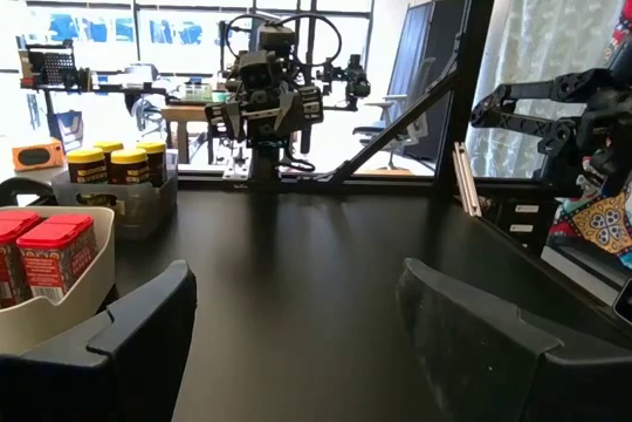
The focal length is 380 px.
Query: I need to point straight at the white tray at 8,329. How much left/right, how much up/down?
Result: left by 18.7 centimeters / down by 10.9 centimeters
Query: How far are the pincers' tips from the red box at 59,245?
Result: 30.1 centimeters
